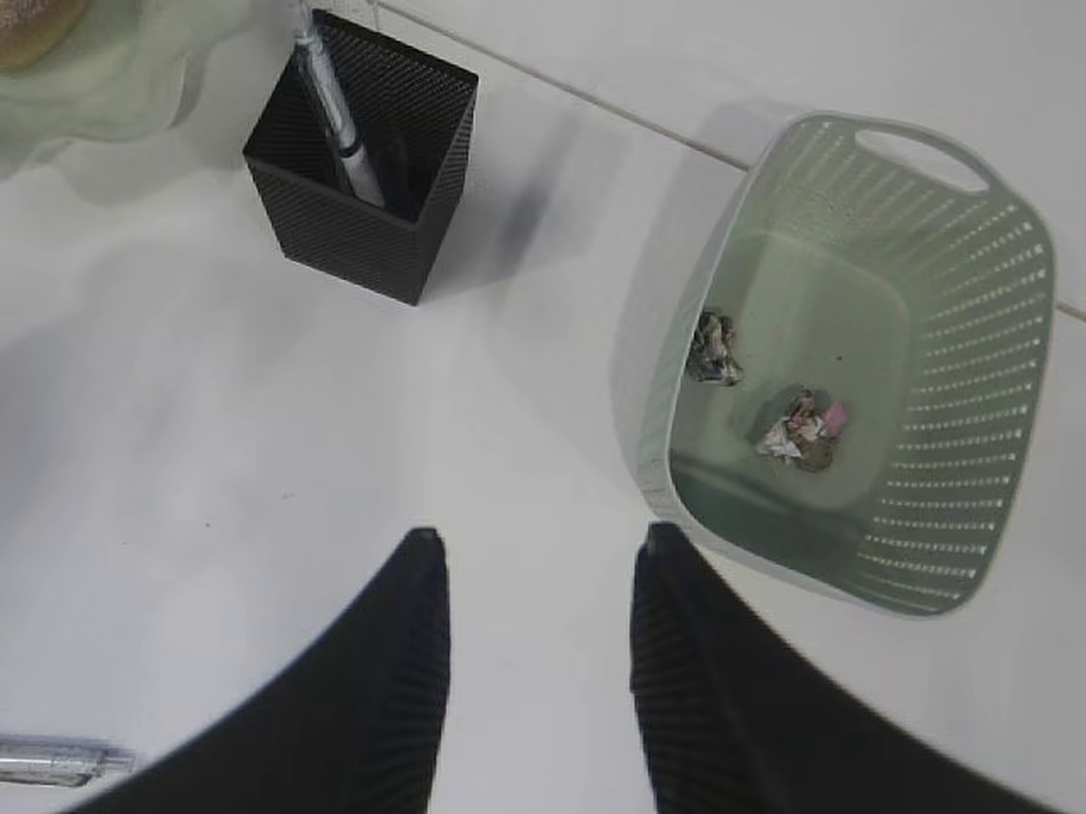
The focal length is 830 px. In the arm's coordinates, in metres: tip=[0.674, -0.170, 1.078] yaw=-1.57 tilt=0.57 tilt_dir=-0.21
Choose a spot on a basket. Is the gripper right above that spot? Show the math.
Basket: pixel (884, 287)
Where the gripper would land: (447, 504)
Offset right in the image ~ 0.241 m
Offset up in the image ~ 0.117 m
Image right, in the arm's axes = (cos(yaw), sin(yaw)) = (cos(-1.57), sin(-1.57)) = (0.001, -1.000)
Image up, in the arm's axes = (-sin(yaw), cos(yaw)) = (1.000, 0.001)
Move = offset right * image right + offset up * image up = 0.241 * (0.001, -1.000) + 0.117 * (1.000, 0.001) = (0.117, -0.241) m
Goal = tip + move = (0.674, -0.170) + (0.117, -0.241) = (0.791, -0.411) m
Distance to move = sqrt(0.117**2 + (-0.241)**2) = 0.268 m
Lined up (within 0.02 m)? 0.268 >= 0.02, so no
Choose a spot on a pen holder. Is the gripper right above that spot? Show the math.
Pen holder: pixel (409, 100)
Where the gripper would land: (447, 504)
Offset right in the image ~ -0.021 m
Offset up in the image ~ 0.180 m
Image right, in the arm's axes = (cos(yaw), sin(yaw)) = (cos(-1.57), sin(-1.57)) = (0.001, -1.000)
Image up, in the arm's axes = (-sin(yaw), cos(yaw)) = (1.000, 0.001)
Move = offset right * image right + offset up * image up = -0.021 * (0.001, -1.000) + 0.180 * (1.000, 0.001) = (0.180, 0.021) m
Goal = tip + move = (0.674, -0.170) + (0.180, 0.021) = (0.854, -0.149) m
Distance to move = sqrt(0.180**2 + 0.021**2) = 0.181 m
Lined up (within 0.02 m)? 0.181 >= 0.02, so no
